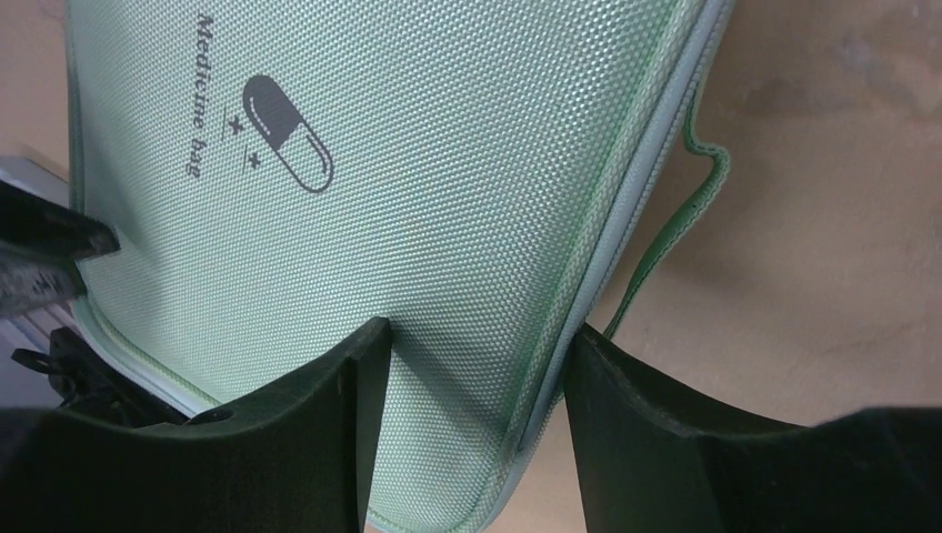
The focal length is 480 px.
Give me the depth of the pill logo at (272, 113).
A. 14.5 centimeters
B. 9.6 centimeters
A
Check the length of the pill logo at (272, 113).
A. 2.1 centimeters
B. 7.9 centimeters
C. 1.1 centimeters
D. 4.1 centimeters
D
